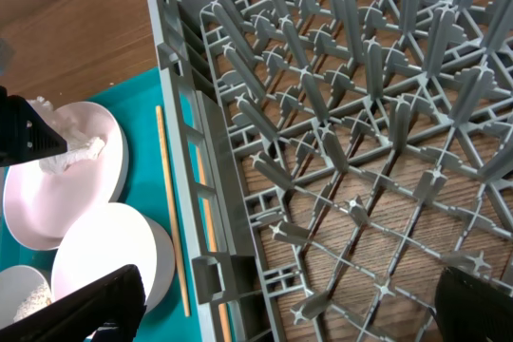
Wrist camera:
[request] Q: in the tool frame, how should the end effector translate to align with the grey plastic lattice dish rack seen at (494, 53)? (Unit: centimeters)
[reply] I'd say 18.3 centimetres to the right and 5.2 centimetres up.
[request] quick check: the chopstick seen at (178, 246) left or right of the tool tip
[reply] Left, judging by the image.
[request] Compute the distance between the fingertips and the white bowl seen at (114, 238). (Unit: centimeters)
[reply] 30.2 centimetres from the fingertips.
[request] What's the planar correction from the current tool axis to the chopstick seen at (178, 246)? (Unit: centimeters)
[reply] To center the chopstick seen at (178, 246) on the tool axis, the gripper moves 11.5 centimetres to the left and 13.3 centimetres down.
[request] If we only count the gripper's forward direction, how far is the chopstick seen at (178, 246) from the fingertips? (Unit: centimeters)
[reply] That'd be 18.5 centimetres.
